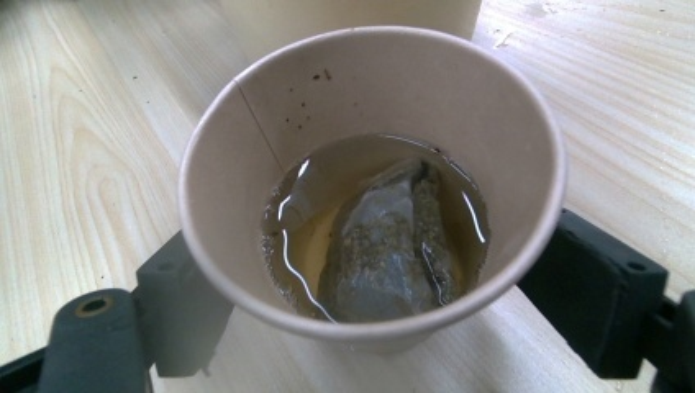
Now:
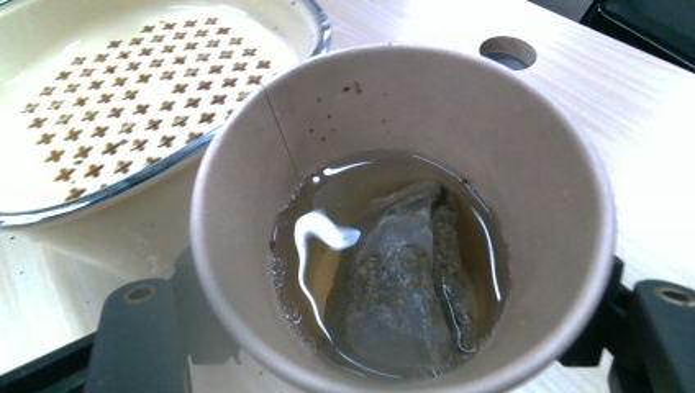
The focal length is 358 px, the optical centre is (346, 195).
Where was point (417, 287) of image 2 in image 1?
moved
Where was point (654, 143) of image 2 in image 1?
out of view
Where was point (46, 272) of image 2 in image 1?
[173, 100]
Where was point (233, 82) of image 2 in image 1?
out of view
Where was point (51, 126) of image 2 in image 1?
out of view
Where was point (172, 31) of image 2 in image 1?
out of view
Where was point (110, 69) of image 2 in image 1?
out of view
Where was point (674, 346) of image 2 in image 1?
on the gripper
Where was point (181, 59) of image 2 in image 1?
out of view
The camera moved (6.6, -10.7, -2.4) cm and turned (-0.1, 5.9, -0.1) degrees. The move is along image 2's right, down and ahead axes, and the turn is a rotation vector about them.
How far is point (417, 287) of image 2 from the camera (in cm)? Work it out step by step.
Same point in image 1: it moved, so can't triangulate
Depth by eye ≈ 8.5 cm
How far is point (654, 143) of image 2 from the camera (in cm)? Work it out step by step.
Same point in image 1: out of view, so can't triangulate
Depth by eye ≈ 25.9 cm
